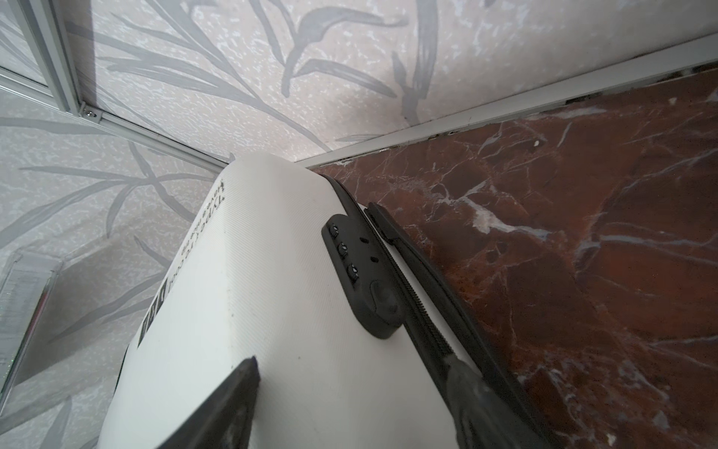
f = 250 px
how far is the combination lock at pixel x=357, y=272 in front of gripper along the direction its pointing
Options: 5.6cm | 9.6cm | 16.6cm | 3.2cm

5.6cm

How far to the left or right of where the gripper is pointing is the combination lock at pixel x=357, y=272?

right 0.6cm

